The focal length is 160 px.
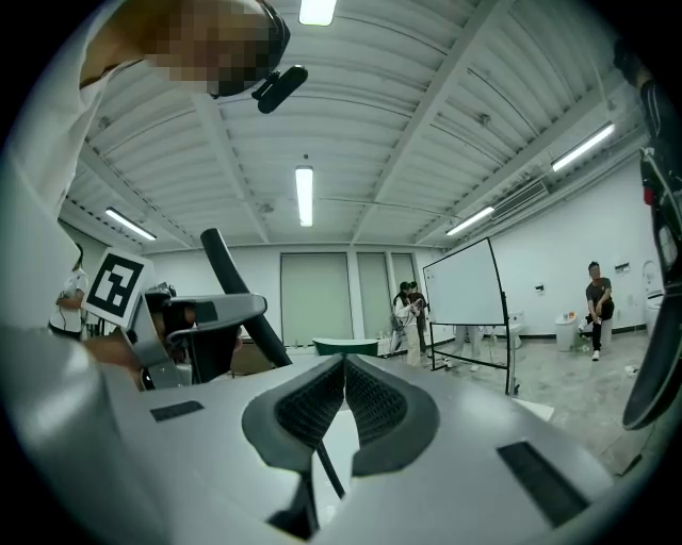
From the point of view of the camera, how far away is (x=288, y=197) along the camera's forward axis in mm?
2607

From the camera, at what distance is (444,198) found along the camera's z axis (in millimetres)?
2811

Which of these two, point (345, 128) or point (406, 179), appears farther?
point (406, 179)

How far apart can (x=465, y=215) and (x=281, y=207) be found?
160.94 inches

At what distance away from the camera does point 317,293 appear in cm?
404.9

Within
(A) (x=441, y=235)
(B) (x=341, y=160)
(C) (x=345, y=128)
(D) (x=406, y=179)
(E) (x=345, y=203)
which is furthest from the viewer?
(A) (x=441, y=235)

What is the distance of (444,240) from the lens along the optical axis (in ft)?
14.904

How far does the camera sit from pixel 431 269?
253.0 centimetres

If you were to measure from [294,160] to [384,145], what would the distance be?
1.212 meters

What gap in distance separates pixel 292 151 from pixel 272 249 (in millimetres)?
2712

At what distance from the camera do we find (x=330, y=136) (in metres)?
1.615

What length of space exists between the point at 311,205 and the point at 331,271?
223.5 cm

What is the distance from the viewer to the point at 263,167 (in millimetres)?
1926

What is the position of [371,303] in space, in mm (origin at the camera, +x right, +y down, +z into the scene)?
(784, 883, 4284)

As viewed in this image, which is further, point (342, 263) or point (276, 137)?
point (342, 263)

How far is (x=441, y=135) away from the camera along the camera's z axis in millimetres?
1545

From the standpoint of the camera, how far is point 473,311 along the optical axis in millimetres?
1769

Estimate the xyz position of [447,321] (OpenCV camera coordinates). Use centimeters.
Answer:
(161.9, 78.4, 218.1)

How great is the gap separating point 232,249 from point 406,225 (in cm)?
455.9

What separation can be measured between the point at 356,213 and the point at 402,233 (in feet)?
5.493

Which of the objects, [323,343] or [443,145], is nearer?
[443,145]

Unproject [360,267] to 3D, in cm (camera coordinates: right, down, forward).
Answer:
(50.6, -10.5, 443.9)

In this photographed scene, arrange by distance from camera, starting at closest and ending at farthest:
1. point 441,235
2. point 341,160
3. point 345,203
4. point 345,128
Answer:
point 345,128 < point 341,160 < point 345,203 < point 441,235
